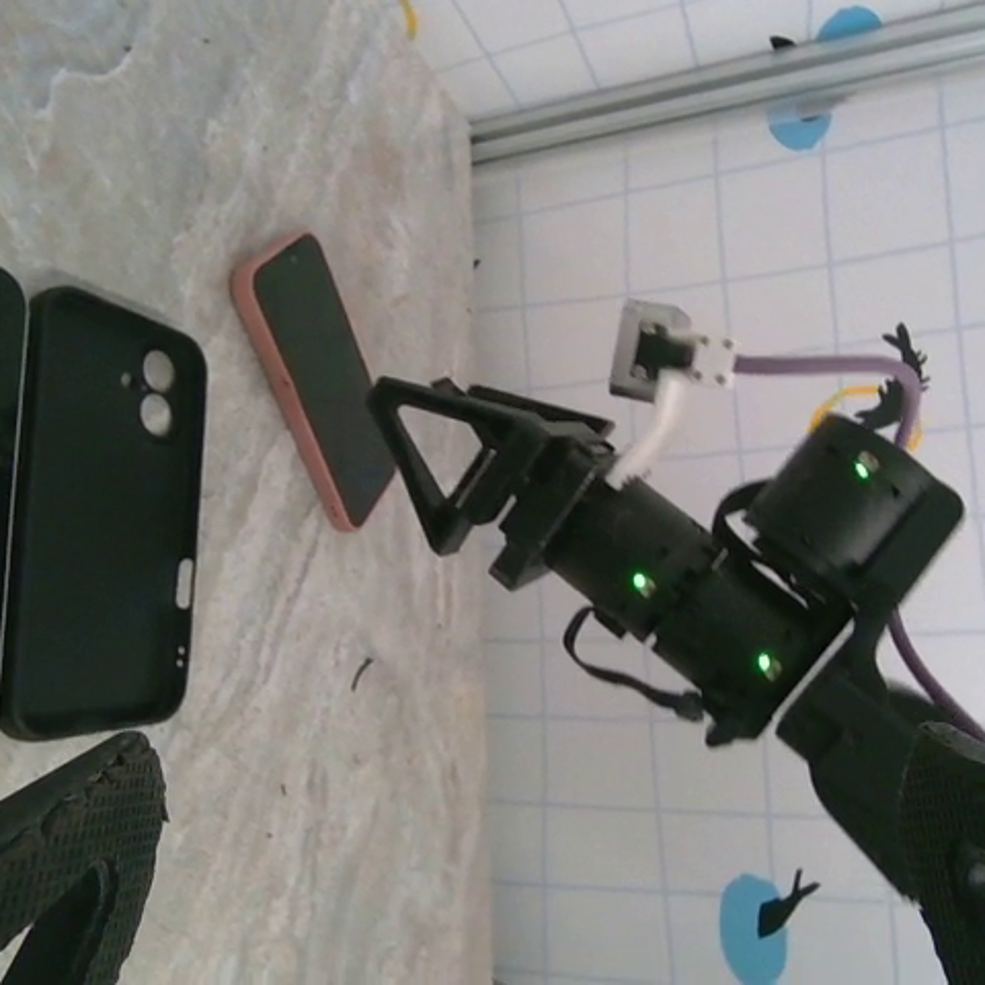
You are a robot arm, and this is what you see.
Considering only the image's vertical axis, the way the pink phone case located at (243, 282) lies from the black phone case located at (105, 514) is up.
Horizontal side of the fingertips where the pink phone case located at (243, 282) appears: left
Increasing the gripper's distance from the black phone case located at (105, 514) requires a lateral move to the right.
